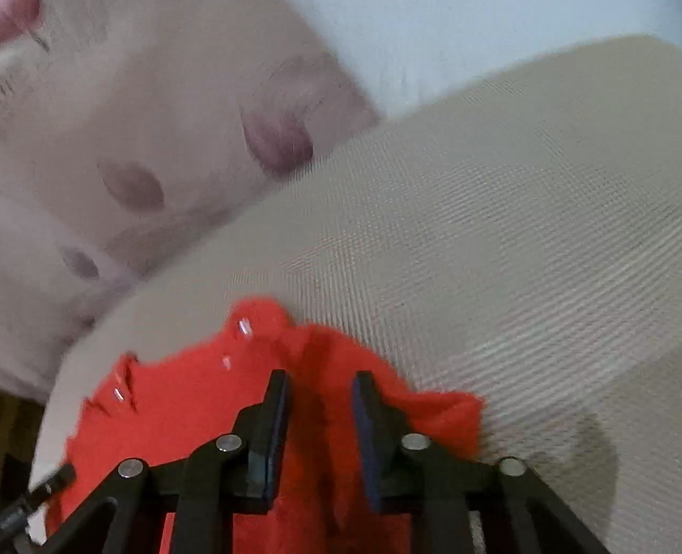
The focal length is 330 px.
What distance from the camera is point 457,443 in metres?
0.10

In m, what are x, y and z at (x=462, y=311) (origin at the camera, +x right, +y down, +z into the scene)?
(0.054, 0.015, 0.139)

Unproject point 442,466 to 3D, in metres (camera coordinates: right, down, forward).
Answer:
(0.025, 0.044, 0.065)

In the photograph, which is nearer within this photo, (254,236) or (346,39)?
(346,39)

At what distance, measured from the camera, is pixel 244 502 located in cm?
5.9

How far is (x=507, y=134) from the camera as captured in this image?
18.4cm

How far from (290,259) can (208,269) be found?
0.12 m

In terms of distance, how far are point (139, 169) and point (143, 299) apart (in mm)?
182

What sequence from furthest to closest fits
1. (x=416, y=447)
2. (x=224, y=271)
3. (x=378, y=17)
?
(x=224, y=271)
(x=378, y=17)
(x=416, y=447)

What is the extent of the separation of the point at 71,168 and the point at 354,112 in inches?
11.54

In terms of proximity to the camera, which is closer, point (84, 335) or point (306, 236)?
point (306, 236)

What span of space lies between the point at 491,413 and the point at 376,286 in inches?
3.58

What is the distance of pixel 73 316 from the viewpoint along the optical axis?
1.568 ft

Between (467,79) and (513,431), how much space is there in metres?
0.28

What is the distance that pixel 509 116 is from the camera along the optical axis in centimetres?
19.2

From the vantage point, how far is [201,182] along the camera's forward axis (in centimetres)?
31.1

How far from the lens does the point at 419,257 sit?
17.0 centimetres

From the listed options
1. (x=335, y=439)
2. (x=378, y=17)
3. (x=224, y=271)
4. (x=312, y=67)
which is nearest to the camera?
(x=335, y=439)

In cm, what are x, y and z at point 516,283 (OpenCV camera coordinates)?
(7.8, 0.2, 13.1)

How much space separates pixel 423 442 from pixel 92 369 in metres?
0.52

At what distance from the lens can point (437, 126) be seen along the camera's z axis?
22.9 cm

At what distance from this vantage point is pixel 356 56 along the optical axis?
0.23 m
